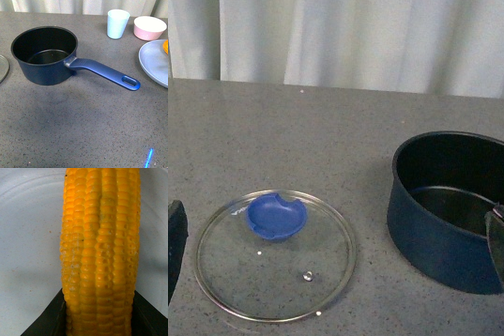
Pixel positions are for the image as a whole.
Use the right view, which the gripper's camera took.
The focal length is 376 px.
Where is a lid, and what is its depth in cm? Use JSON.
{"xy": [277, 252], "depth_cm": 38.9}
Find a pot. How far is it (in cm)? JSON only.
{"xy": [477, 208], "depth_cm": 44.9}
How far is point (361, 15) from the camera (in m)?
0.674
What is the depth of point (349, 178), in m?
0.503
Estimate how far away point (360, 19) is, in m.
0.679
